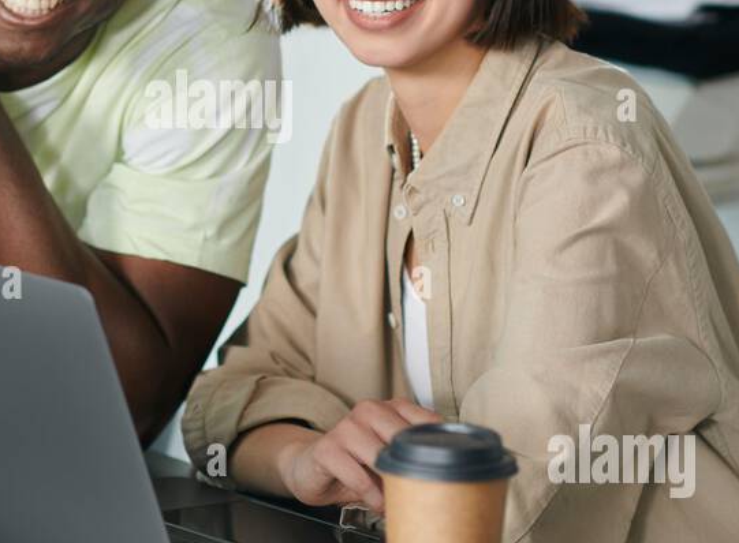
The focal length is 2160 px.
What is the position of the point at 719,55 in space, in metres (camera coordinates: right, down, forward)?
(0.42, -0.26, 2.64)

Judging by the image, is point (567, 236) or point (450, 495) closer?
point (450, 495)

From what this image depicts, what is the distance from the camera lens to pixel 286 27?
193cm

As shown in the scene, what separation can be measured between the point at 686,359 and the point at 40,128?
0.77m

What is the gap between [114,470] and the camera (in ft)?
4.50

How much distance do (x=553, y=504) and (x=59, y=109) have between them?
75 cm

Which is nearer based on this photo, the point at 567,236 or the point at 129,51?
the point at 567,236

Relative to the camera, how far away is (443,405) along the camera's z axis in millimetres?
1750

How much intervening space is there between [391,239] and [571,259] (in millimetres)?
254

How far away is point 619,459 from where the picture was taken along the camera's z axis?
1545mm

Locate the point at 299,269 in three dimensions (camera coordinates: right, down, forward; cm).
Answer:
(-6, 0, 186)

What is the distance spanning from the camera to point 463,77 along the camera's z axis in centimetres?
175

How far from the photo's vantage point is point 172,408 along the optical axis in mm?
2065

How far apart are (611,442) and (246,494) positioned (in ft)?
1.11

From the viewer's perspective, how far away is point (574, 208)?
5.20 feet

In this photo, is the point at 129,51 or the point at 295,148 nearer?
the point at 129,51

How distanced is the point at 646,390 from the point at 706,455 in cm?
10

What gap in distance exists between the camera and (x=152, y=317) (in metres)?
2.06

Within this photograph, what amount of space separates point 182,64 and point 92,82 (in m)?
0.09

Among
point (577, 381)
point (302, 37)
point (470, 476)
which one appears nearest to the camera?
point (470, 476)

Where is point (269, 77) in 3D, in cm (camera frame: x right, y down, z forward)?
(-10, -19, 209)

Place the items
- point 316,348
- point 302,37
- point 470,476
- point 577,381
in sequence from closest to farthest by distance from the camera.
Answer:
point 470,476 < point 577,381 < point 316,348 < point 302,37

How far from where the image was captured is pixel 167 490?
172 centimetres
